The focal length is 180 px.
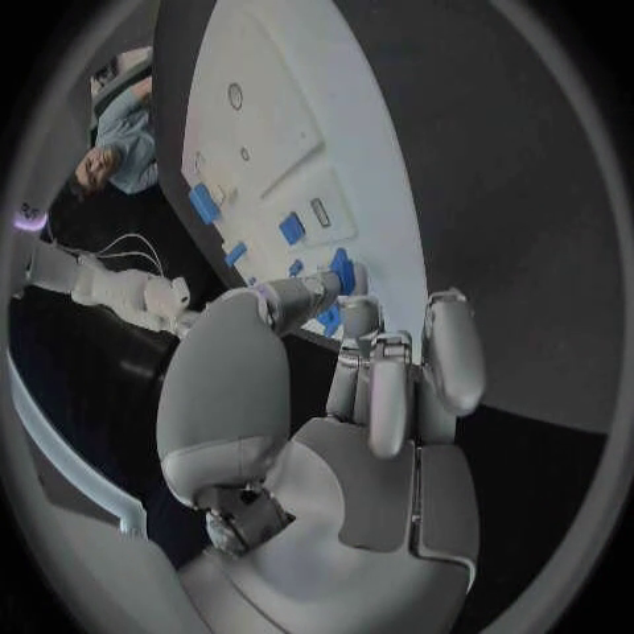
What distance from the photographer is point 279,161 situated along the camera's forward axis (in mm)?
137

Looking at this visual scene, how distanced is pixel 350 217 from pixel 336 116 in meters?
0.07

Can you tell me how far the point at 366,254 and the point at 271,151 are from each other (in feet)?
0.38

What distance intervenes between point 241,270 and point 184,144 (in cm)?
25.1

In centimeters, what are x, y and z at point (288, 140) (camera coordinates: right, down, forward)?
(-2.4, -11.5, 11.8)

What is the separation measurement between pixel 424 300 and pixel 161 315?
0.53 metres

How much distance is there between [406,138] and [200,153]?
28.5 centimetres

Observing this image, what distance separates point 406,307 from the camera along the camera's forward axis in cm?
17.2

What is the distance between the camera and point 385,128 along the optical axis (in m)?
0.08

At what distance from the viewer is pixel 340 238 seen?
15.7cm

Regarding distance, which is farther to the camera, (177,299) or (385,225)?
(177,299)

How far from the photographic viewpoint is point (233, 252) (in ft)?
0.88

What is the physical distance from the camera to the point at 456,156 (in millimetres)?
70

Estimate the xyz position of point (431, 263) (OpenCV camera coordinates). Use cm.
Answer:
(9.3, -3.6, 12.8)

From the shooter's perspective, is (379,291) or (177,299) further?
(177,299)

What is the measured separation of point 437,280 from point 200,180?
0.38 metres

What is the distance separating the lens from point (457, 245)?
4.15 inches

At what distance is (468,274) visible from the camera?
0.11 meters

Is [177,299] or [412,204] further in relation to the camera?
[177,299]

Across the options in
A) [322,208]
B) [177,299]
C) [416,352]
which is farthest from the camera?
[177,299]

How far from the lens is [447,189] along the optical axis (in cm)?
8.7

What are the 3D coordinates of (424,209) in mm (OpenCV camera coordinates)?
(75, -62, 106)

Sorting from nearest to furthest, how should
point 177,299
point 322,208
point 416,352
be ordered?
point 322,208 < point 416,352 < point 177,299
